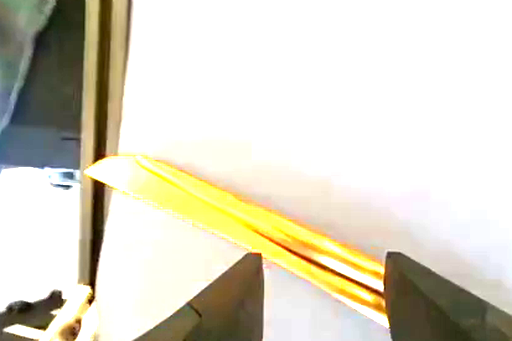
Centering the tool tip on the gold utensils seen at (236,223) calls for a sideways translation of 2.9 centimetres to the left.
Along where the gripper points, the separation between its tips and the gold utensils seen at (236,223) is 3.0 centimetres.
